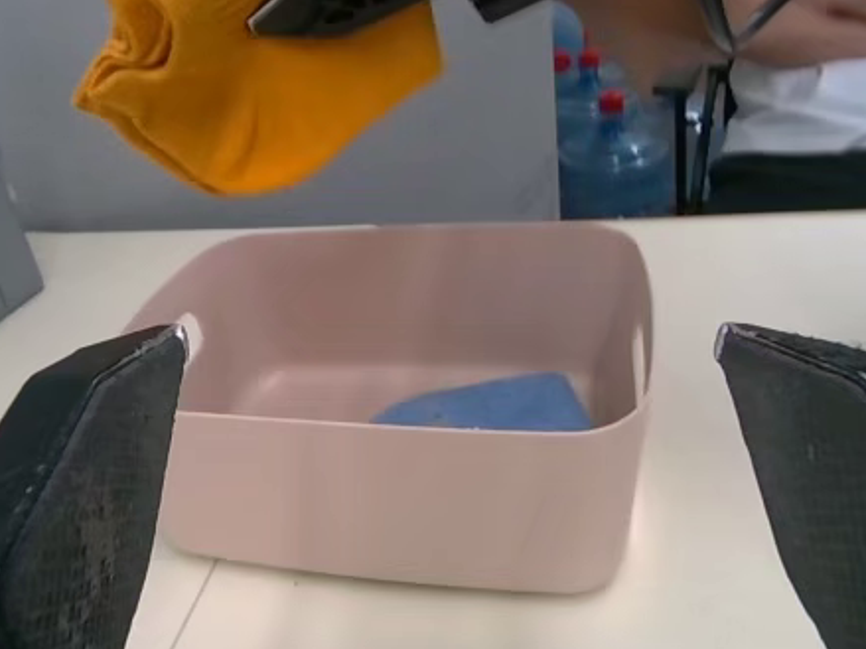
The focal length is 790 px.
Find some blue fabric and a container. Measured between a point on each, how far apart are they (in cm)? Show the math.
Blue fabric: at (531, 403), depth: about 39.7 cm
Container: at (326, 502), depth: about 31.5 cm
Offset in the image plane: about 10.1 cm
Depth offset = 39.7 - 31.5 = 8.2 cm
Straight-line distance = sqrt(offset in the image plane^2 + depth offset^2) = sqrt(10.1^2 + 8.2^2) = 13.0 cm
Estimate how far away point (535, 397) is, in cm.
40.2
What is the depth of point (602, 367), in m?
0.407
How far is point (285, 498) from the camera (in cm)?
32.1
